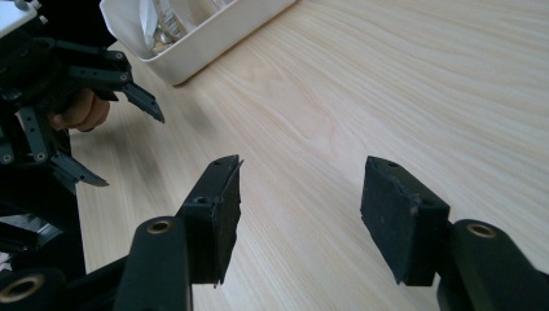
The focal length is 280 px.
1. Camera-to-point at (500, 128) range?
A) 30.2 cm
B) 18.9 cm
B
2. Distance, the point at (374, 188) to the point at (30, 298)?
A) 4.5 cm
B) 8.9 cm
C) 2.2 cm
B
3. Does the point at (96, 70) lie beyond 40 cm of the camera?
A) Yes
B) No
B
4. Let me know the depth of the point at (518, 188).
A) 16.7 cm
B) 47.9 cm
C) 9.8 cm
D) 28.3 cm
A
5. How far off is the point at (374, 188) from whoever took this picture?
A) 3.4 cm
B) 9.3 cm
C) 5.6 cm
B
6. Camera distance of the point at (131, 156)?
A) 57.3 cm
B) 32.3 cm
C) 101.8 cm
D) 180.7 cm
B
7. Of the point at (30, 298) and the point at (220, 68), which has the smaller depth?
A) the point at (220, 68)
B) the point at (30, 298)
B
